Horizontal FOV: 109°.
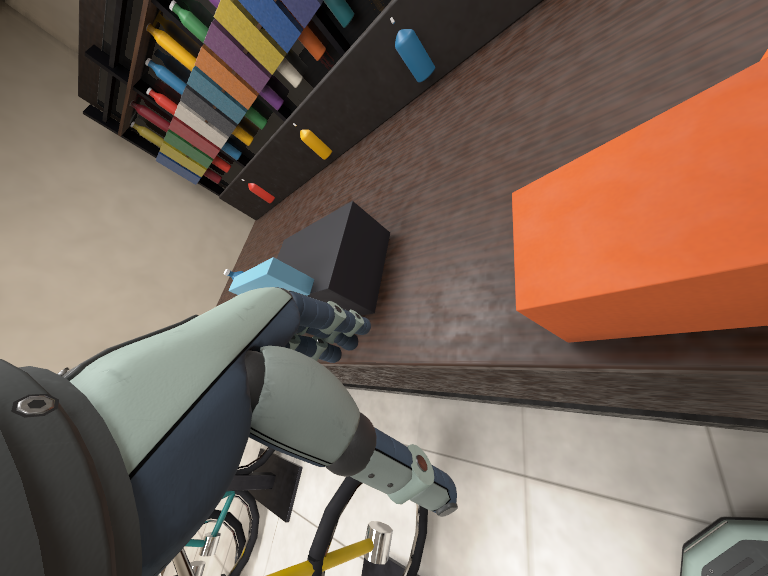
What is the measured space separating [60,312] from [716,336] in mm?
4241

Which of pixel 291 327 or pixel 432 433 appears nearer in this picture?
pixel 291 327

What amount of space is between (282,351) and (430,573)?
1835mm

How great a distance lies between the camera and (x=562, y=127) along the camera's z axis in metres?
0.658

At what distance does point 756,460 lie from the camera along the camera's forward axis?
2.835 feet

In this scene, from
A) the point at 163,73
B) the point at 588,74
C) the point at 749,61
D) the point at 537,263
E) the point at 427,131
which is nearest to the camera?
the point at 537,263

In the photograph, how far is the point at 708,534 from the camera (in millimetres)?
748

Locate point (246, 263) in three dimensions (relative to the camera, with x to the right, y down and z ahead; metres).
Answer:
(-1.007, -0.179, 2.025)

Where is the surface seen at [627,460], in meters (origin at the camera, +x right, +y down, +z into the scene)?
(0.921, 0.652, 1.045)

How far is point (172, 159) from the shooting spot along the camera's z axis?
3.068 metres

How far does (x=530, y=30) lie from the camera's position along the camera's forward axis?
908 millimetres

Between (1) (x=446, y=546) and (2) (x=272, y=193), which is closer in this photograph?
(1) (x=446, y=546)

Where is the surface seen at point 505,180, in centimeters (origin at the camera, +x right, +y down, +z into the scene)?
(31.1, -27.5, 70.7)

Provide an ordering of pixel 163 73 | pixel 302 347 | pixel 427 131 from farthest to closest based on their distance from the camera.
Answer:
pixel 163 73
pixel 427 131
pixel 302 347

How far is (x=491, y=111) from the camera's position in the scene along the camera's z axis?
2.836 feet

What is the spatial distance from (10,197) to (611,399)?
15.330 feet

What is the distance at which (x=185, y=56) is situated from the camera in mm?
2107

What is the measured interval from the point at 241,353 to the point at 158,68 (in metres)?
3.322

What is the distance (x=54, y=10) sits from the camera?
2.736 metres

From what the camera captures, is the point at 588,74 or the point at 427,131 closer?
the point at 588,74

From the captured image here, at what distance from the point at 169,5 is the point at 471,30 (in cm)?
218.5

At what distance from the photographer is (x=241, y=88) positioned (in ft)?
7.196

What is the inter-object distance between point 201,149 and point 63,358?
2.411m
